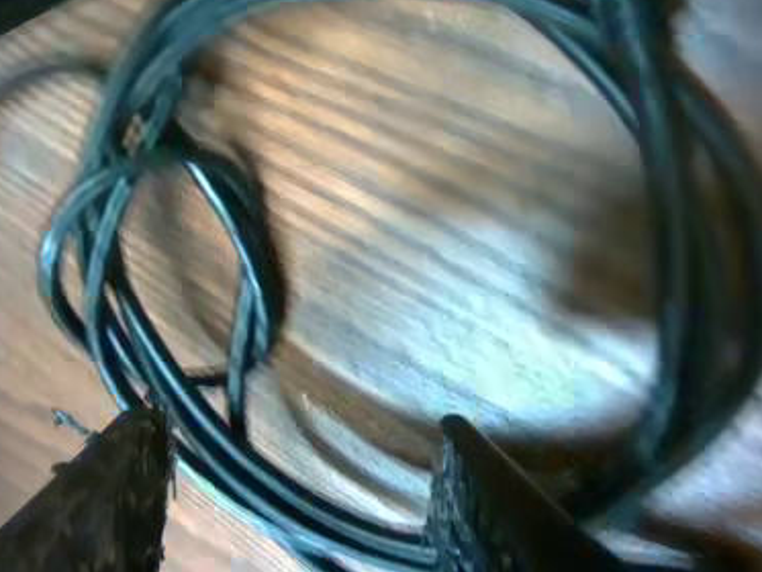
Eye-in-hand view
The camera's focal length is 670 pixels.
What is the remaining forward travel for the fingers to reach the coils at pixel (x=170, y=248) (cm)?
6.6
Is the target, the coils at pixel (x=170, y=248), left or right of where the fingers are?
left
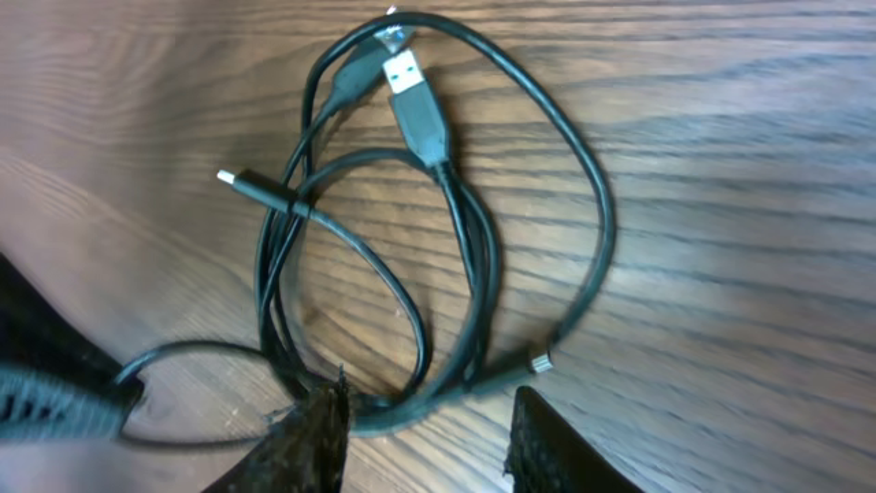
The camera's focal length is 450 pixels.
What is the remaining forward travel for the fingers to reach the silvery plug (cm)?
10.1
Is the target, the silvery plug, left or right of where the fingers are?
left
